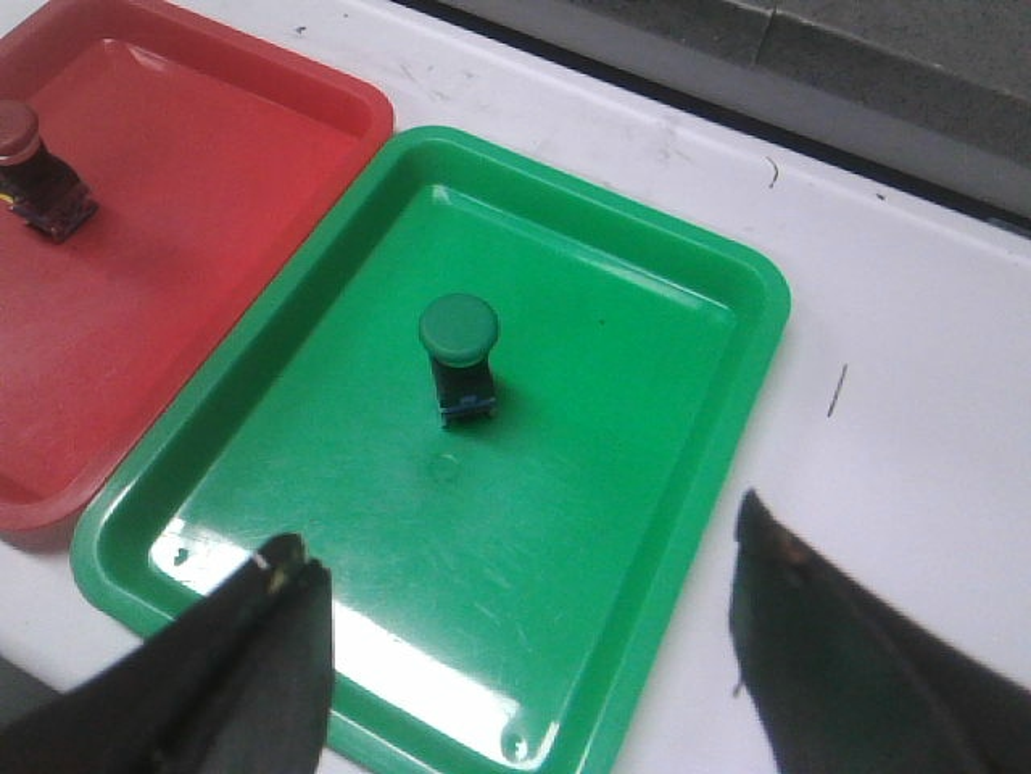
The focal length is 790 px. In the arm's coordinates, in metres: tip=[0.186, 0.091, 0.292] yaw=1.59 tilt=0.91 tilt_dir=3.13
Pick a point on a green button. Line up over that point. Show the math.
Green button: at (459, 321)
Going straight down, the gripper lands at: (510, 768)
Error right in the image ~ -0.024 m
Error up in the image ~ 0.179 m
Image right, in the arm's axes = (cos(yaw), sin(yaw)) = (cos(1.59), sin(1.59)) = (-0.019, 1.000)
Image up, in the arm's axes = (-sin(yaw), cos(yaw)) = (-1.000, -0.019)
Move = error right * image right + error up * image up = -0.024 * (-0.019, 1.000) + 0.179 * (-1.000, -0.019) = (-0.179, -0.027) m
Target = tip + move = (0.186, 0.091) + (-0.179, -0.027) = (0.007, 0.064) m
Distance to move = sqrt((-0.179)**2 + (-0.027)**2) = 0.181 m
Lined up already (within 0.02 m)? 0.181 >= 0.02, so no
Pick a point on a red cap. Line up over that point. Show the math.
Red cap: at (23, 121)
Going straight down, the gripper lands at: (510, 768)
Error right in the image ~ -0.253 m
Error up in the image ~ 0.297 m
Image right, in the arm's axes = (cos(yaw), sin(yaw)) = (cos(1.59), sin(1.59)) = (-0.019, 1.000)
Image up, in the arm's axes = (-sin(yaw), cos(yaw)) = (-1.000, -0.019)
Move = error right * image right + error up * image up = -0.253 * (-0.019, 1.000) + 0.297 * (-1.000, -0.019) = (-0.292, -0.259) m
Target = tip + move = (0.186, 0.091) + (-0.292, -0.259) = (-0.106, -0.168) m
Distance to move = sqrt((-0.292)**2 + (-0.259)**2) = 0.390 m
Lined up already (within 0.02 m)? 0.390 >= 0.02, so no
